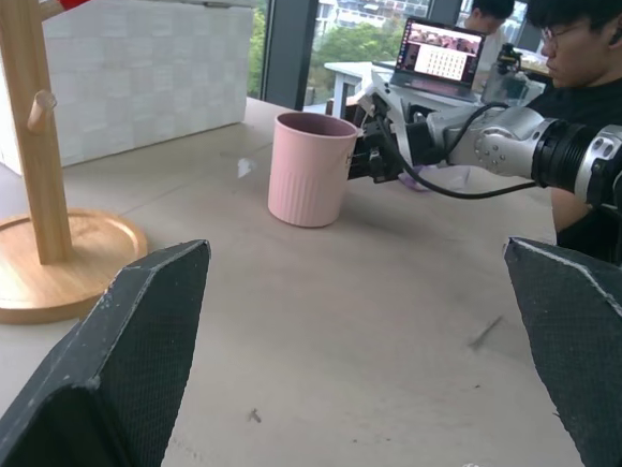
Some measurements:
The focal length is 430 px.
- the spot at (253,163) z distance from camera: 54 cm.
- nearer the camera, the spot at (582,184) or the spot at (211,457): The spot at (211,457).
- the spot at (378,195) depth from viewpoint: 51 cm.
